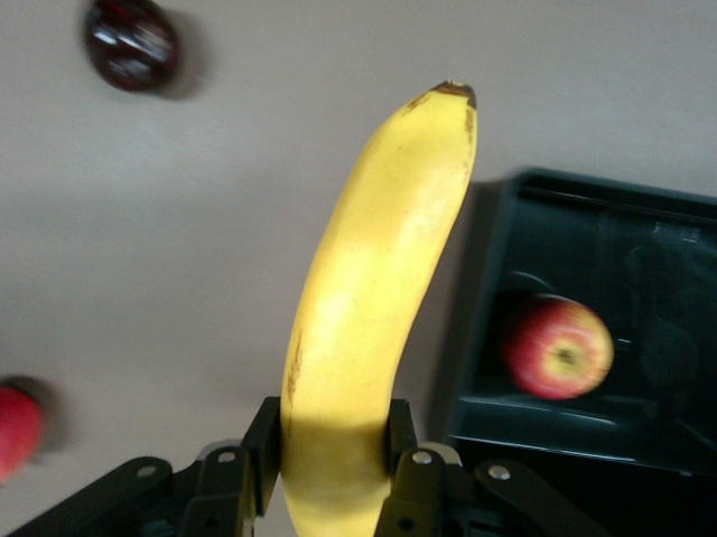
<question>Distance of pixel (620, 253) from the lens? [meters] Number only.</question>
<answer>0.345</answer>
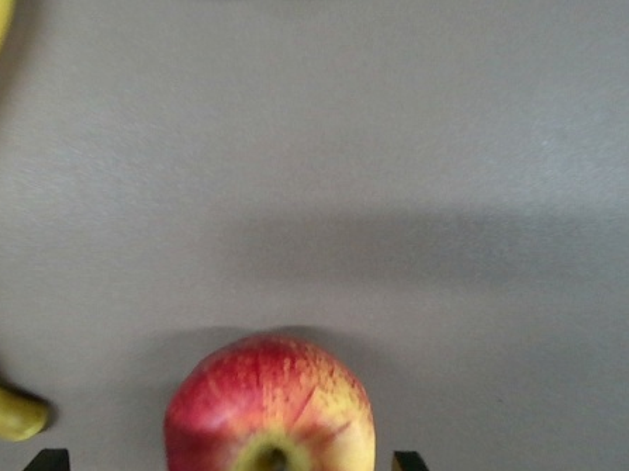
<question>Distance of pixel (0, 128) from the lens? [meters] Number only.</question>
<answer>0.213</answer>
